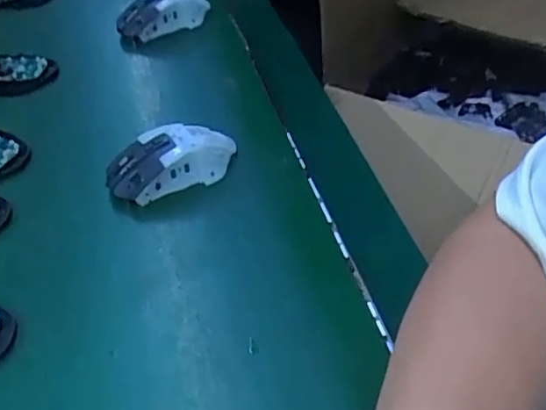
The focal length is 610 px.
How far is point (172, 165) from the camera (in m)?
0.509
